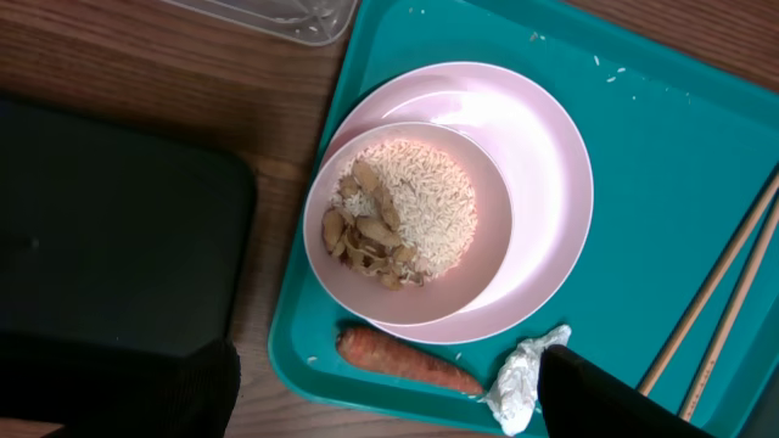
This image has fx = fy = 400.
1. When laying out callouts, which side of the tissue located at (x=523, y=380), left or right, is nearer the gripper? Answer in JSON.
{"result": "left"}
2. For an arm entering from the left edge of the camera's view, which of the tissue located at (x=523, y=380) or the carrot located at (x=402, y=363) is first in line? Answer in JSON.
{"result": "the carrot"}
